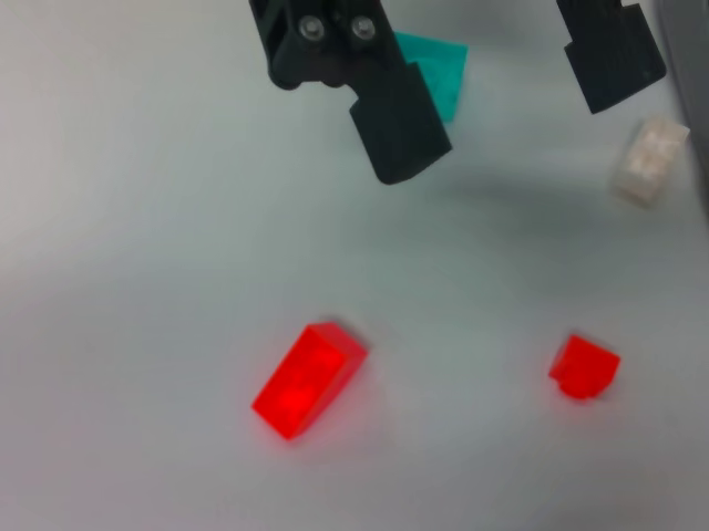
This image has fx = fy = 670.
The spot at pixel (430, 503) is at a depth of 194 mm.
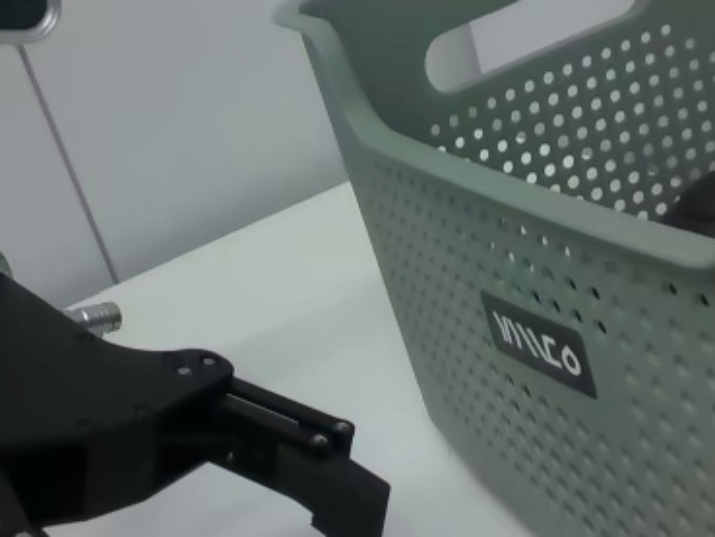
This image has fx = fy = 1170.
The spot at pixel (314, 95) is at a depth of 838 mm.
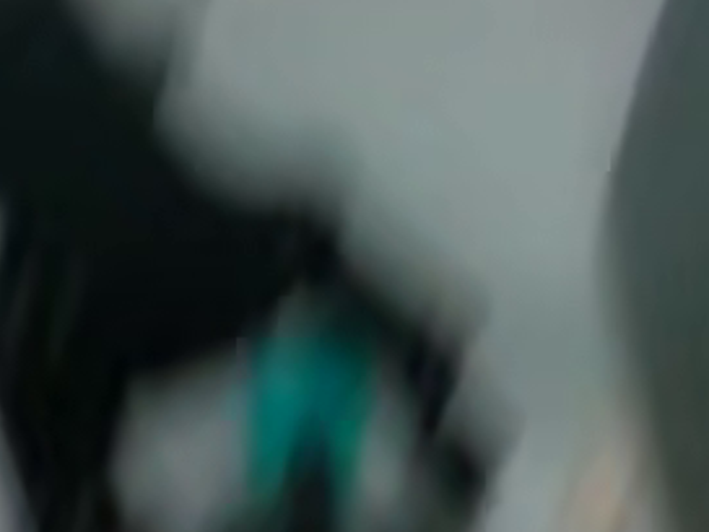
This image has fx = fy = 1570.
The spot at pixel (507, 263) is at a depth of 513 mm.
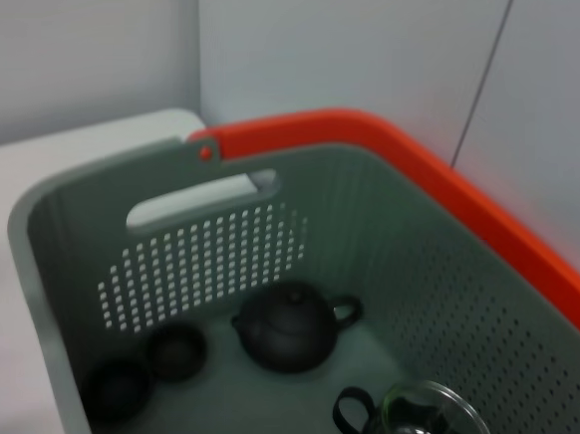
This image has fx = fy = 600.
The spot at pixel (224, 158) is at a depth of 404 mm.
